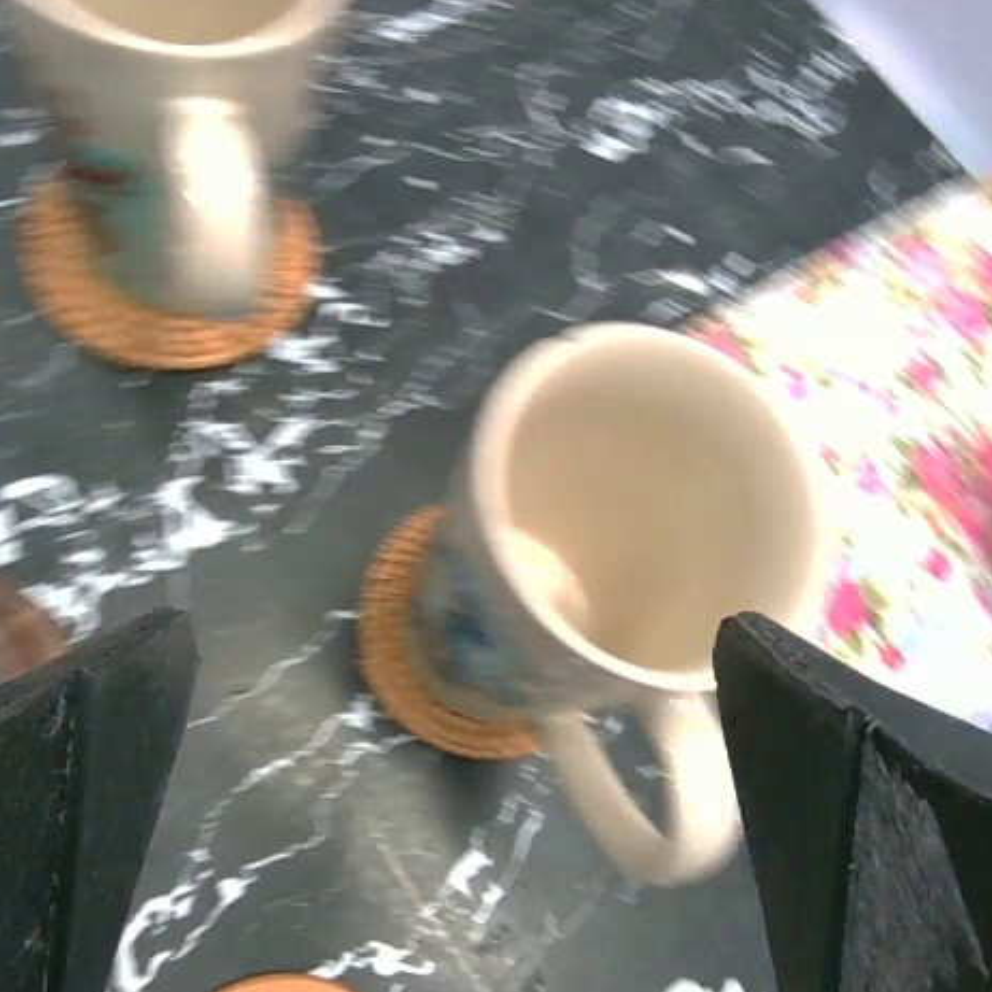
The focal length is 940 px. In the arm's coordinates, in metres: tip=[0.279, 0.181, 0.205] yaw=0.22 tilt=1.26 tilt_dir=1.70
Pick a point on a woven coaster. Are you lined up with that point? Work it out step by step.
Woven coaster: at (158, 338)
Where the gripper would land if lowered straight down: (322, 769)
Error right in the picture ≈ -0.071 m
Error up in the picture ≈ 0.152 m
Picture right, in the arm's axes = (cos(yaw), sin(yaw)) = (cos(0.22), sin(0.22)) = (0.976, 0.218)
Picture up, in the arm's axes = (-sin(yaw), cos(yaw)) = (-0.218, 0.976)
Move = error right × picture right + error up × picture up = -0.071 × (0.976, 0.218) + 0.152 × (-0.218, 0.976) = (-0.102, 0.133) m
Target = tip + move = (0.279, 0.181) + (-0.102, 0.133) = (0.177, 0.314) m
Distance to move = √((-0.102)² + 0.133²) = 0.168 m
Lined up (within 0.02 m)? 0.168 ≥ 0.02, so no
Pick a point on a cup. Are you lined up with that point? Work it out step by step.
Cup: at (171, 78)
Where the gripper would land if lowered straight down: (322, 769)
Error right in the picture ≈ -0.061 m
Error up in the picture ≈ 0.148 m
Picture right, in the arm's axes = (cos(yaw), sin(yaw)) = (cos(0.22), sin(0.22)) = (0.976, 0.218)
Picture up, in the arm's axes = (-sin(yaw), cos(yaw)) = (-0.218, 0.976)
Move = error right × picture right + error up × picture up = -0.061 × (0.976, 0.218) + 0.148 × (-0.218, 0.976) = (-0.092, 0.131) m
Target = tip + move = (0.279, 0.181) + (-0.092, 0.131) = (0.187, 0.312) m
Distance to move = √((-0.092)² + 0.131²) = 0.160 m
Lined up (within 0.02 m)? 0.160 ≥ 0.02, so no
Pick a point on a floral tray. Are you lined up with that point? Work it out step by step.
Floral tray: at (950, 304)
Where the gripper would land if lowered straight down: (322, 769)
Error right in the picture ≈ 0.305 m
Error up in the picture ≈ 0.238 m
Picture right, in the arm's axes = (cos(yaw), sin(yaw)) = (cos(0.22), sin(0.22)) = (0.976, 0.218)
Picture up, in the arm's axes = (-sin(yaw), cos(yaw)) = (-0.218, 0.976)
Move = error right × picture right + error up × picture up = 0.305 × (0.976, 0.218) + 0.238 × (-0.218, 0.976) = (0.246, 0.299) m
Target = tip + move = (0.279, 0.181) + (0.246, 0.299) = (0.525, 0.480) m
Distance to move = √(0.246² + 0.299²) = 0.387 m
Lined up (within 0.02 m)? 0.387 ≥ 0.02, so no
